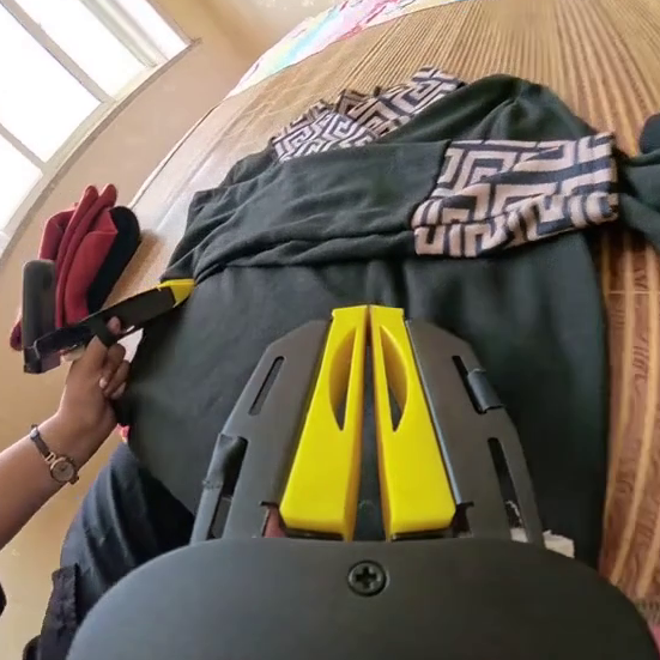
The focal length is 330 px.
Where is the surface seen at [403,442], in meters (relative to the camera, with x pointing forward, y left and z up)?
(0.073, -0.016, -0.026)

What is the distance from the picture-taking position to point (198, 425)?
26.9cm

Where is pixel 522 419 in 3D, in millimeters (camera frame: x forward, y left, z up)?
(150, -97, -47)

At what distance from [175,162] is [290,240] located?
0.880 m

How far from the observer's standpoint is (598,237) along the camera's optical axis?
0.163 m

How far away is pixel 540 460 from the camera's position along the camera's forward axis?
0.137 m

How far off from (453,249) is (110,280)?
0.688m

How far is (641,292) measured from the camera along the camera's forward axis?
13.5cm

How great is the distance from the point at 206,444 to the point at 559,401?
0.250m

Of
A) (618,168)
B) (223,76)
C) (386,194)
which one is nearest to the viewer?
(618,168)

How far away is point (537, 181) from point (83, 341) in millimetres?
460

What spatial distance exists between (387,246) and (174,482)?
10.78 inches

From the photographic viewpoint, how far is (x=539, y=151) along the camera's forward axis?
19.2 centimetres

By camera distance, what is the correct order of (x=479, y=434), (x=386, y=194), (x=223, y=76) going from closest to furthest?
1. (x=479, y=434)
2. (x=386, y=194)
3. (x=223, y=76)

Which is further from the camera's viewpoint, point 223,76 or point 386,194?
point 223,76

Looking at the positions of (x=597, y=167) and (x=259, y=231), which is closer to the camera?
(x=597, y=167)

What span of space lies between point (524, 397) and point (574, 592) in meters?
0.133

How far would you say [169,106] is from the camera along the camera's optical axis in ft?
4.749

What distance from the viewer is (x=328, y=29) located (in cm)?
92.4

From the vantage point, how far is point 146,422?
0.316 metres

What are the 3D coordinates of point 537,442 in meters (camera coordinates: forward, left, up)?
(0.141, -0.101, -0.057)

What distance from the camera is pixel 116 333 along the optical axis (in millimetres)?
341

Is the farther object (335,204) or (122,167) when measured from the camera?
(122,167)
